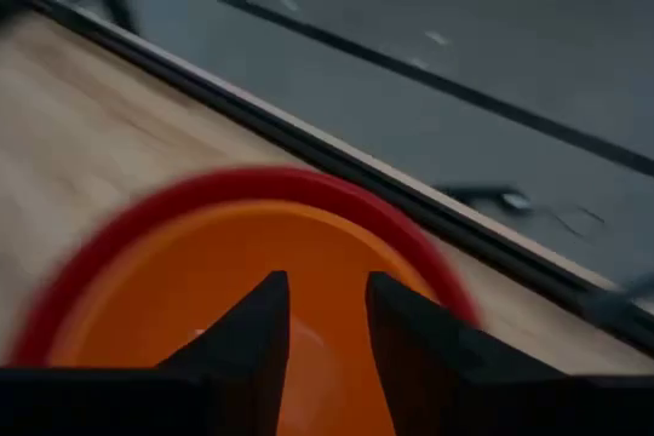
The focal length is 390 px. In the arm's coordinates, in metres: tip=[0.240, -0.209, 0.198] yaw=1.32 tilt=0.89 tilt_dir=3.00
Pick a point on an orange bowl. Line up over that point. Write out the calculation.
Orange bowl: pixel (185, 271)
Spot straight below the gripper: (335, 372)
Error right in the image ≈ -0.093 m
Error up in the image ≈ 0.060 m
Image right, in the arm's axes = (cos(yaw), sin(yaw)) = (cos(1.32), sin(1.32)) = (0.248, 0.969)
Image up, in the arm's axes = (-sin(yaw), cos(yaw)) = (-0.969, 0.248)
Move = error right · image right + error up · image up = -0.093 · (0.248, 0.969) + 0.060 · (-0.969, 0.248) = (-0.081, -0.075) m
New position = tip + move = (0.240, -0.209) + (-0.081, -0.075) = (0.159, -0.284) m
Length of the move = √((-0.081)² + (-0.075)²) = 0.110 m
Lined up to begin with (within 0.02 m)? 0.110 ≥ 0.02, so no
